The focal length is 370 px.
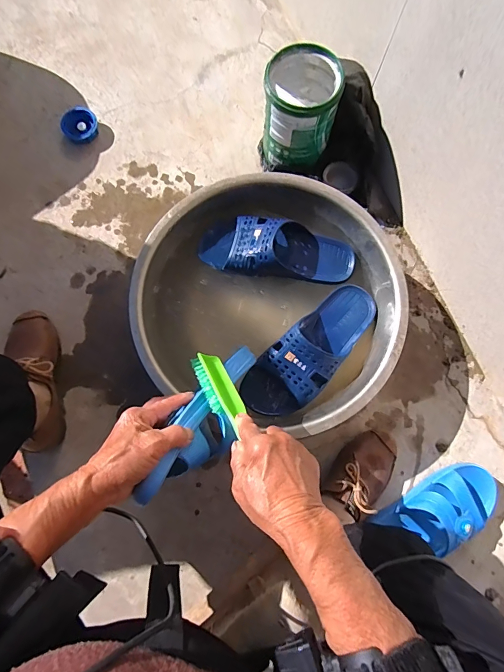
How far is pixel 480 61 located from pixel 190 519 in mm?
765

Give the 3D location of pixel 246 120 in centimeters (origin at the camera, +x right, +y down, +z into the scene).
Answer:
(-1.1, -45.1, 76.8)

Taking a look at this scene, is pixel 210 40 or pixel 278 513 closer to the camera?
pixel 278 513

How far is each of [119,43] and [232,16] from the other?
25.8 centimetres

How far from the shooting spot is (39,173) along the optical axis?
74.7cm

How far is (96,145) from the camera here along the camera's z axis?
0.754 meters

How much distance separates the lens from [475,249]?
0.557 meters

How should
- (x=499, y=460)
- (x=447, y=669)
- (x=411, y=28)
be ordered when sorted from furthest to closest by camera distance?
(x=499, y=460) → (x=411, y=28) → (x=447, y=669)

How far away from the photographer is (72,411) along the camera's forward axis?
64.5cm

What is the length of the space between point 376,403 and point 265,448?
395 millimetres

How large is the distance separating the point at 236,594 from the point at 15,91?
107.0 centimetres

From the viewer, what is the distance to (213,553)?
60.7cm

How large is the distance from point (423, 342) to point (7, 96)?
0.999 m

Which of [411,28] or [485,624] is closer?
[485,624]

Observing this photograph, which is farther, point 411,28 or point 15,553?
point 411,28

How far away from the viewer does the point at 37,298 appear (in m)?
0.680

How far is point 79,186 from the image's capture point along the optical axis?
73.6cm

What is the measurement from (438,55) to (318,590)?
638 mm

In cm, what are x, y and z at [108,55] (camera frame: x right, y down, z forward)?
(-31.5, -61.5, 80.4)

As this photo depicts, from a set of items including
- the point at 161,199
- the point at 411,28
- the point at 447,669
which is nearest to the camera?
the point at 447,669

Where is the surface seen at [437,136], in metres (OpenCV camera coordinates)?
(0.278, -0.298, 0.549)

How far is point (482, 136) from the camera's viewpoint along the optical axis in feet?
1.561

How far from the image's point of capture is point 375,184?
70.1cm
